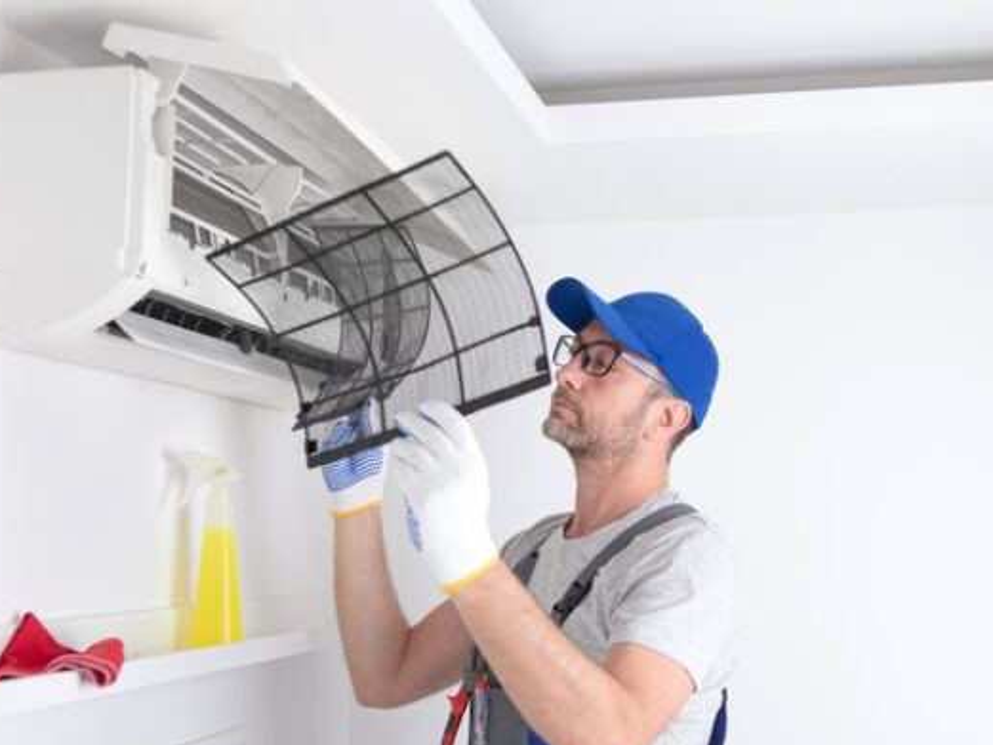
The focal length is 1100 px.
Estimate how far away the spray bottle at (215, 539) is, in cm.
199.4
